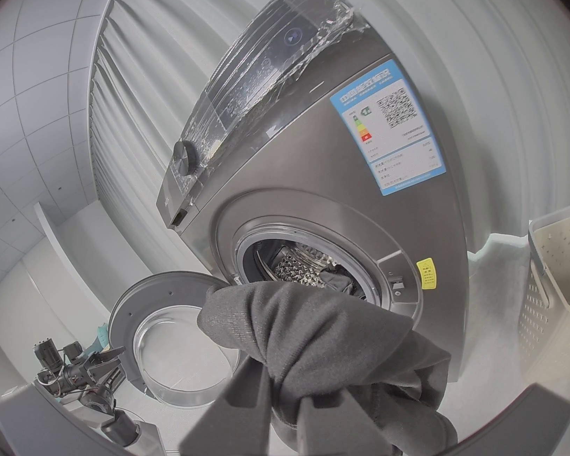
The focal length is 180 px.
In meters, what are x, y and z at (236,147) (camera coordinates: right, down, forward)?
(-0.063, -0.106, 0.226)

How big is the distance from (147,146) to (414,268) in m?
1.67

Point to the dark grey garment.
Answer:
(315, 338)

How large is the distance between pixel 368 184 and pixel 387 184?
0.063ft

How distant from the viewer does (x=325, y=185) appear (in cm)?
20.5

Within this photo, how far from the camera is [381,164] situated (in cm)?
16.2

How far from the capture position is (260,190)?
0.26 metres

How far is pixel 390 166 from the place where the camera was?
0.16 meters

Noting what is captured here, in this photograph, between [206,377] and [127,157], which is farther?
[127,157]

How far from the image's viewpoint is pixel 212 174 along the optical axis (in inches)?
10.85

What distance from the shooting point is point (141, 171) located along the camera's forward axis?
1.36 metres

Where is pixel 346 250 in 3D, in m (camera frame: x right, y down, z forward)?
(0.087, 0.031, 0.250)

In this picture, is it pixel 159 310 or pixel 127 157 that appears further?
pixel 127 157

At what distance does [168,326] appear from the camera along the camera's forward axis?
1.263 ft

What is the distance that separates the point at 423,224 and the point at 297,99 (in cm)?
18.4

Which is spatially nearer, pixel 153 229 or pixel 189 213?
pixel 189 213

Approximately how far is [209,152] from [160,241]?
2.29 metres

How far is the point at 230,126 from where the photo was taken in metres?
0.20
